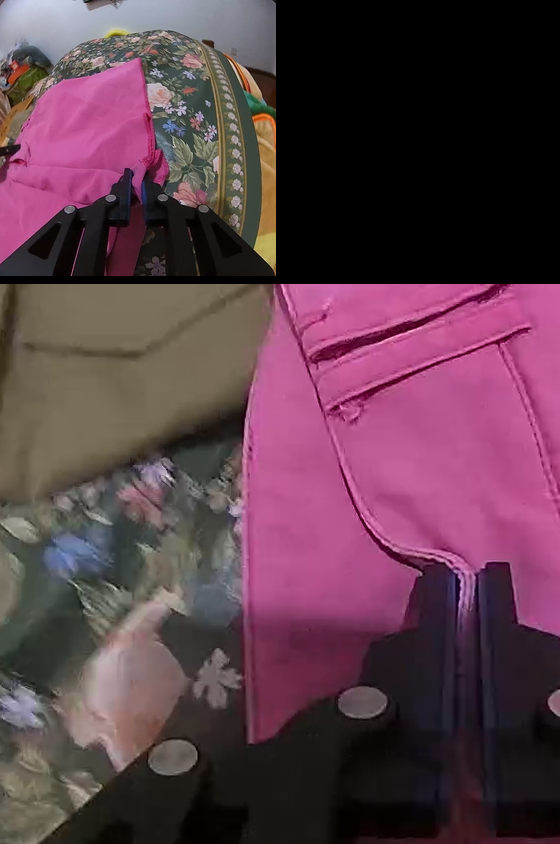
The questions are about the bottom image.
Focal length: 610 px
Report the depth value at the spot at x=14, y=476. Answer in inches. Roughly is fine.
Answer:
Around 8 in.
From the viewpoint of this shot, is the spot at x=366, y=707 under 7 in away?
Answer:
yes
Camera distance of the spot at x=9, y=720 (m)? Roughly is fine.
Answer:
Looks like 0.18 m.
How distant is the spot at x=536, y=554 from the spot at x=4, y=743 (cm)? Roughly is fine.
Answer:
It's about 17 cm.
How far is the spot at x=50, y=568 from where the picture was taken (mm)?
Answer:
Maybe 202 mm.
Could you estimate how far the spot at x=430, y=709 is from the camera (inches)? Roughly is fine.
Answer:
Looks like 3 in.
